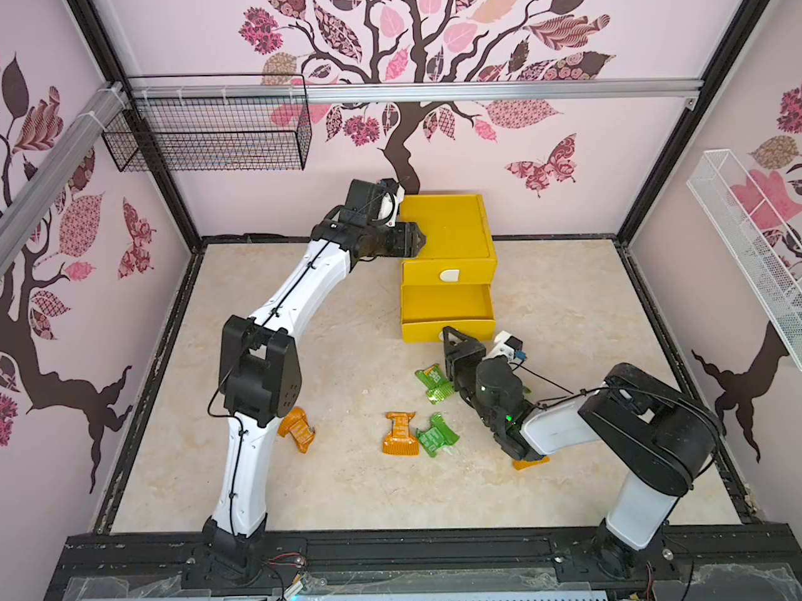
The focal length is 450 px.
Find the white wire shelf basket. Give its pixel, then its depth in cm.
(746, 233), 85.8 cm
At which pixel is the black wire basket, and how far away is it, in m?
(142, 134), 0.997 m
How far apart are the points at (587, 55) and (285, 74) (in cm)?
61.8
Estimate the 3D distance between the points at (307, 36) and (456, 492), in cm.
91.6
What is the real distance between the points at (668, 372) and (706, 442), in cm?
56.5
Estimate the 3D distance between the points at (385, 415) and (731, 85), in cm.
95.6
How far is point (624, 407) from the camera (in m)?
0.550
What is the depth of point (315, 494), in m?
0.831
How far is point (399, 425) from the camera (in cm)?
88.9
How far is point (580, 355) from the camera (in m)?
1.009
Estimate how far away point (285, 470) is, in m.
0.854
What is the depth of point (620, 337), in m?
1.039
